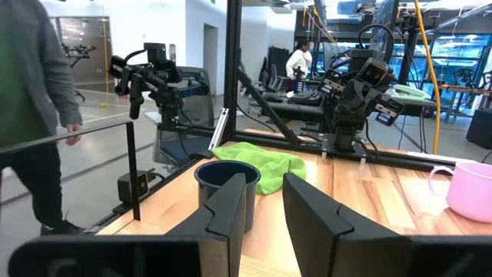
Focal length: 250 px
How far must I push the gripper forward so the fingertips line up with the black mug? Still 279 mm.
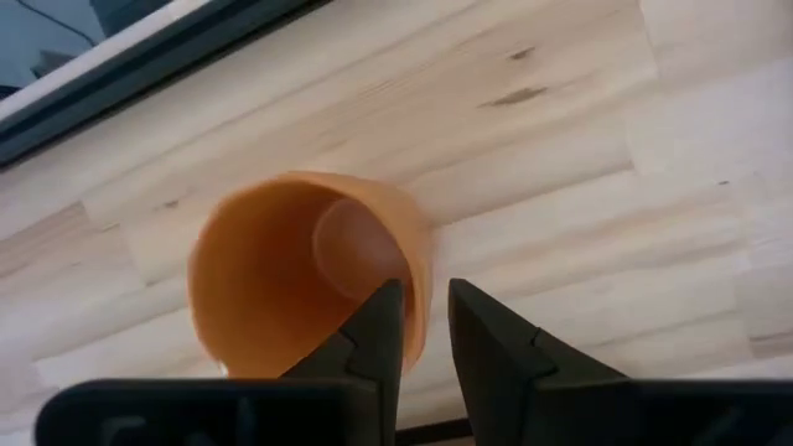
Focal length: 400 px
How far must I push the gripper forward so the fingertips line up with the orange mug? Still 121 mm.
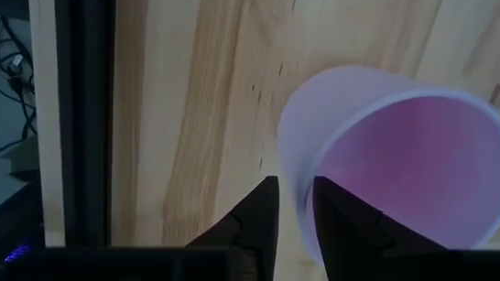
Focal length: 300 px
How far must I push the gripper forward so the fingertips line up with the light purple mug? Still 43 mm.
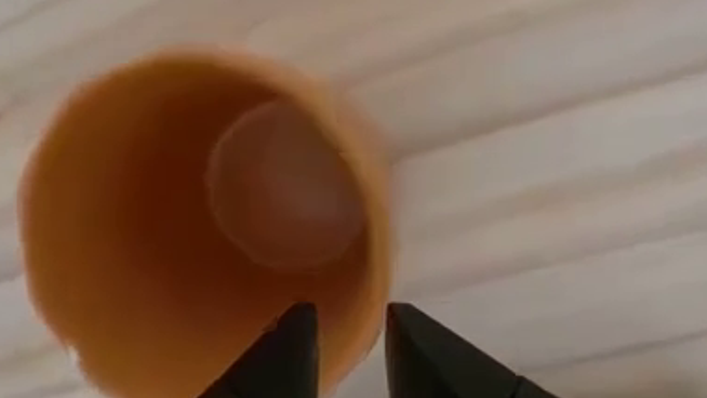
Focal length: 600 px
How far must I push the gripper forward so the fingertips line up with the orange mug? Still 123 mm.
